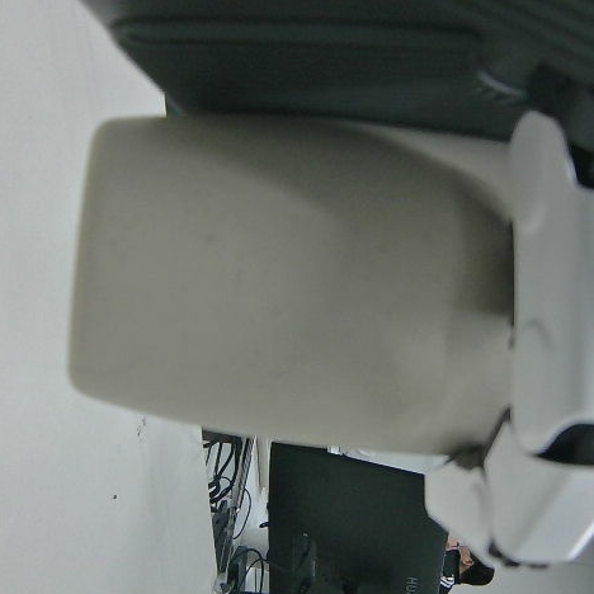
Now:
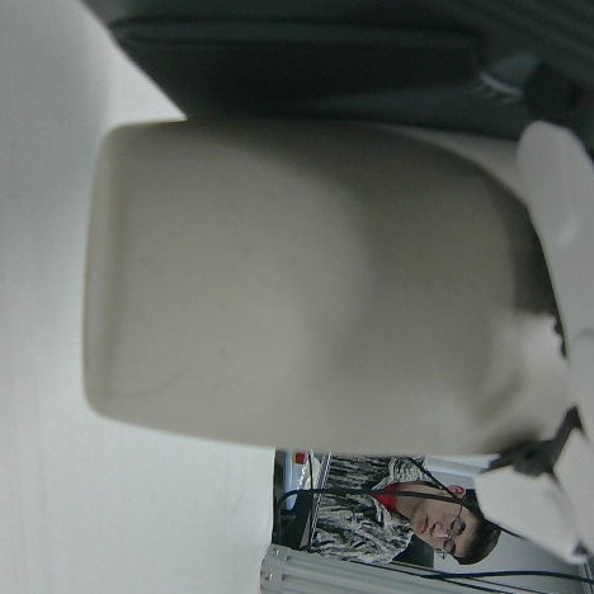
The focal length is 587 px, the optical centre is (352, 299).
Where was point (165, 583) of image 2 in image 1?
out of view
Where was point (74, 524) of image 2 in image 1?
out of view
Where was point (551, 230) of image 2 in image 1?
moved
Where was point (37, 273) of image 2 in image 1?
out of view
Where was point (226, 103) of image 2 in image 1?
on the gripper
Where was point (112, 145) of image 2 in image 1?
moved
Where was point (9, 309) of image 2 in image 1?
out of view
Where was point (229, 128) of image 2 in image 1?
moved
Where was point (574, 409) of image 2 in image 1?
on the gripper
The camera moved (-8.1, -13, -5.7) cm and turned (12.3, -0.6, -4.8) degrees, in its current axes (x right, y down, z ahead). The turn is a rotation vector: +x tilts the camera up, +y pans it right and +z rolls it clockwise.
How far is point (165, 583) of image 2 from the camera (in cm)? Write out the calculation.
Match in image 1: out of view, so can't triangulate
Depth ≈ 38.7 cm
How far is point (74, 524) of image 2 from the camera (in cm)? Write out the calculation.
Match in image 1: out of view, so can't triangulate
Depth ≈ 26.8 cm
